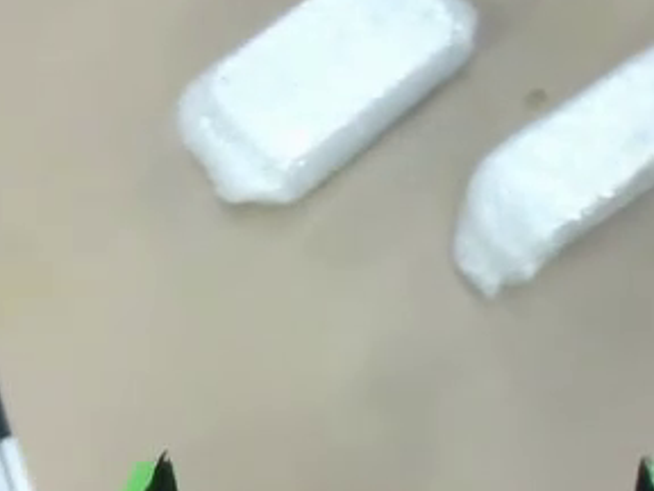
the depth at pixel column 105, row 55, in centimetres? 50.0 centimetres.
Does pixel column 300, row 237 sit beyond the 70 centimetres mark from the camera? No
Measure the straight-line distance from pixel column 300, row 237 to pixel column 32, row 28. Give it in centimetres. They're about 23.0 centimetres apart.
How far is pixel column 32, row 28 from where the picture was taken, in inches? Somewhere near 20.0 inches.
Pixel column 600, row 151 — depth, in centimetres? I'd estimate 39.4 centimetres.
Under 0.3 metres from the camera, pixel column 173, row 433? No
